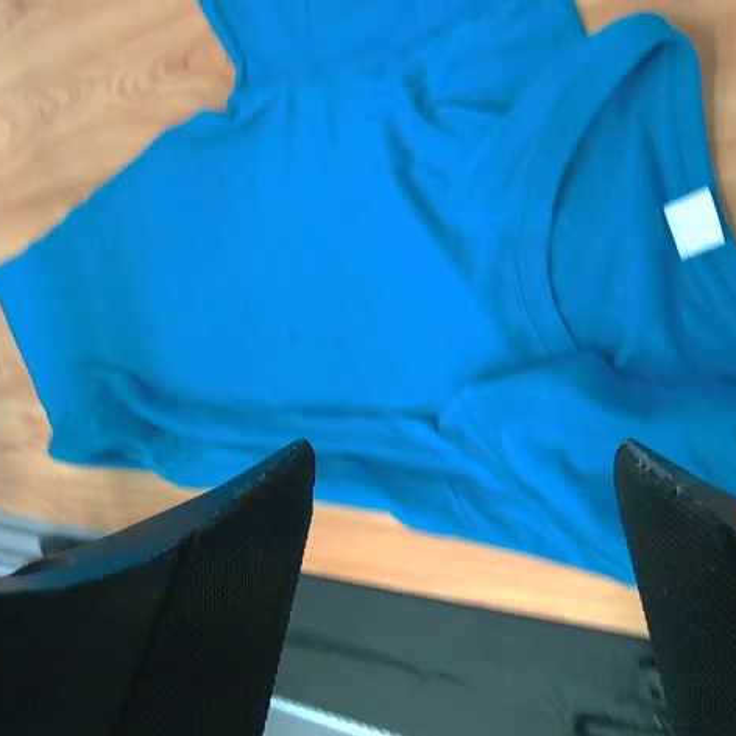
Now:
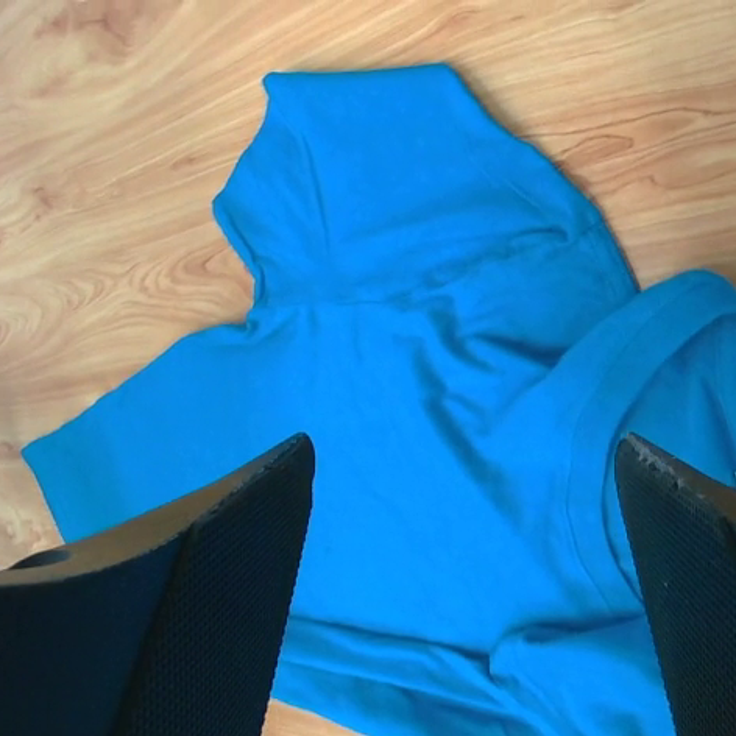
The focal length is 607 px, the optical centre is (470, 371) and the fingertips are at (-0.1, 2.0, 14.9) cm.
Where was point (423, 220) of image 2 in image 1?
out of view
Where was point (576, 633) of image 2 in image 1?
[518, 376]
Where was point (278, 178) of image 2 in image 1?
out of view
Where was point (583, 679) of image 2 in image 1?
[522, 420]
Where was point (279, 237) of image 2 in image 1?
[263, 22]
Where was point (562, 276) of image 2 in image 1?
[522, 34]
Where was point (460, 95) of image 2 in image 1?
out of view
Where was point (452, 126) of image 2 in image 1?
out of view
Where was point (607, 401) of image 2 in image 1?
[553, 148]
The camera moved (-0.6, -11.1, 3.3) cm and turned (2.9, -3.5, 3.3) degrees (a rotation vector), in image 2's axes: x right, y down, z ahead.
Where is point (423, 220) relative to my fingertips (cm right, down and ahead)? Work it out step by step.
In image 1: out of view, so can't triangulate
Depth by eye ~ 30.6 cm
Right of the camera = (x - centre x) * depth / focal length = (423 - 470) * 30.6 / 607 = -2.4 cm
Down from the camera = (y - centre y) * depth / focal length = (220 - 371) * 30.6 / 607 = -7.6 cm
Offset = (right, down, depth) - fingertips = (-2.4, -7.6, 30.6) - (-0.1, 2.0, 14.9) = (-2.3, -9.6, 15.7) cm
If I closed now, would that point be between the fingertips? no
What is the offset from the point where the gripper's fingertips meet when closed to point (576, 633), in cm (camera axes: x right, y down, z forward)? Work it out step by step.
In image 1: (518, 376)
Lens distortion: small
Corrected for the turn = (518, 376) rotated by (-2.9, 3.5, -3.3) degrees = (557, 403)
Disparity in y = 403 - 633 = -230 px
Pixels from centre = 403 - 371 = 32 px
Depth = (focal length * move down - pixels from centre * move ahead) / disparity = (607 * (-11.1) - 32 * 3.3) / (-230) = (-6737.7 - 105.6) / (-230) = -6843.3 / (-230) = 29.8 cm
Right of the camera ~ 5.3 cm
Down from the camera ~ 13.0 cm
Offset = (right, down, depth) - fingertips = (5.3, 13.0, 29.8) - (-0.1, 2.0, 14.9) = (5.4, 11.0, 14.9) cm
If I closed now, would that point be between the fingertips? no
